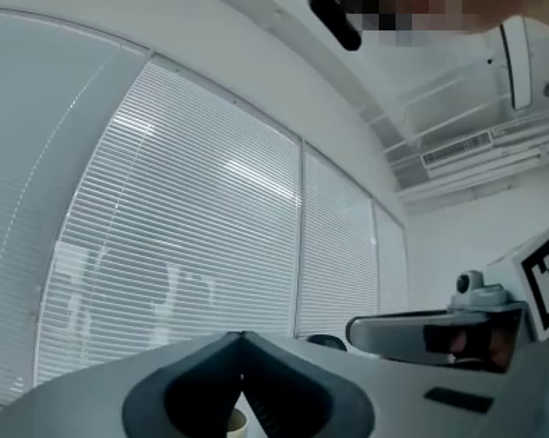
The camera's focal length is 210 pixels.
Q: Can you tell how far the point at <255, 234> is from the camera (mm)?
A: around 1009 millimetres
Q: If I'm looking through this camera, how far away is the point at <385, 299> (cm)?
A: around 188.1 centimetres
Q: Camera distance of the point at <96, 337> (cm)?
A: around 45.6 centimetres
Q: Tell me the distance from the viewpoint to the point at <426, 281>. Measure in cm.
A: around 253.2 centimetres
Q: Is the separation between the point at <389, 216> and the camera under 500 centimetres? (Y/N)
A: Y
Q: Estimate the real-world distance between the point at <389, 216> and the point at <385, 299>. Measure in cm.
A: around 103.6 centimetres
